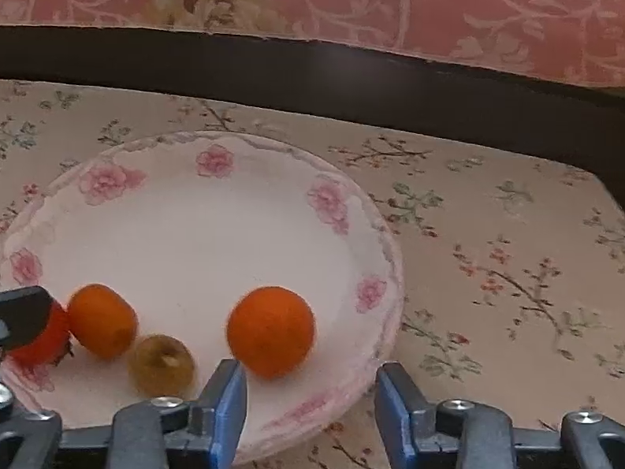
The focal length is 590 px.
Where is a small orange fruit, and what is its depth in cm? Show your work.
Position in the image: (270, 330)
Edges: (239, 302), (304, 358)
Size in pixels = sqrt((304 - 239)^2 + (358 - 302)^2) = 86 px
True size: about 3.4 cm
Distance from the camera = focal length * true size / size in pixels = 590 * 3.4 / 86 = 23.3 cm
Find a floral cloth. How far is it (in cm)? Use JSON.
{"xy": [524, 291], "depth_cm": 28.5}
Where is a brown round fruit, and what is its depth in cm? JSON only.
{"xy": [161, 366], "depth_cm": 21.7}
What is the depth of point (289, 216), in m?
0.295
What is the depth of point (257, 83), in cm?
36.3
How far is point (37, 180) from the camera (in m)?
0.323
